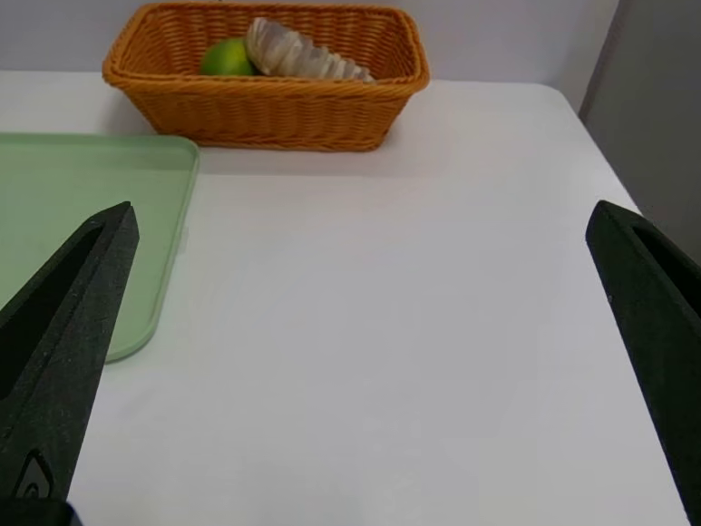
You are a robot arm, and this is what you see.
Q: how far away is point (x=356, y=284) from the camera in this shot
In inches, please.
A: Around 17.3 inches
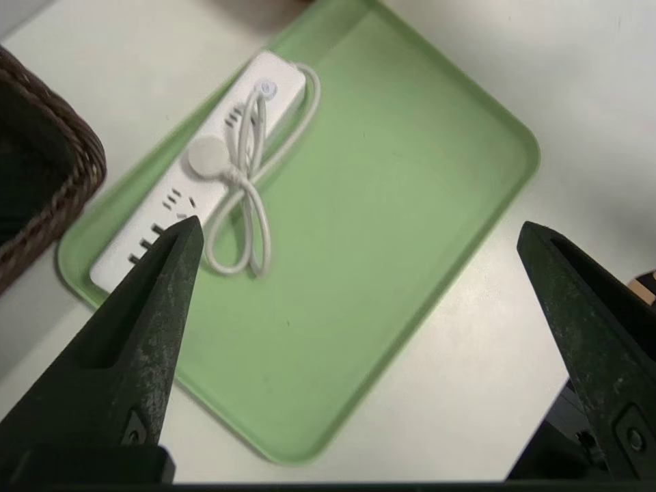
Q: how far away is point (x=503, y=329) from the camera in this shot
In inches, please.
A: Around 15.7 inches
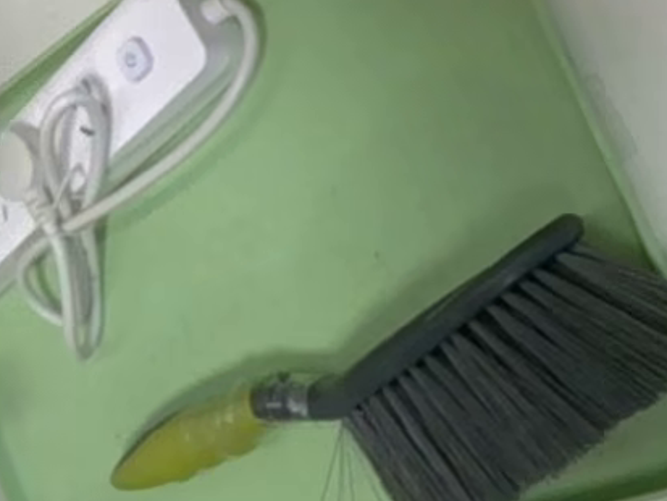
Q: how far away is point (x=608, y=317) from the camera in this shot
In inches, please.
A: Around 13.2 inches
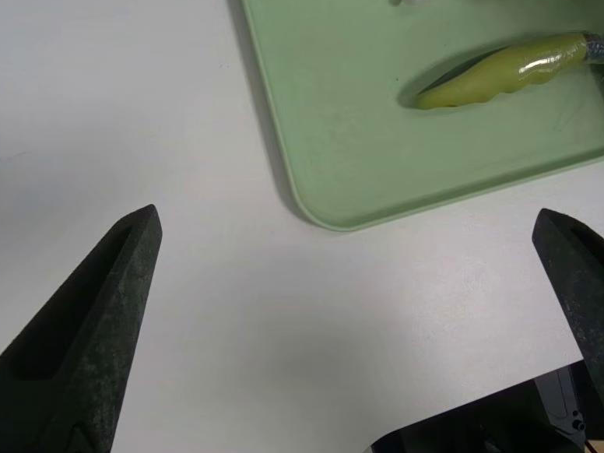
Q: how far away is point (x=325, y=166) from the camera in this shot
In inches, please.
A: Around 12.6 inches
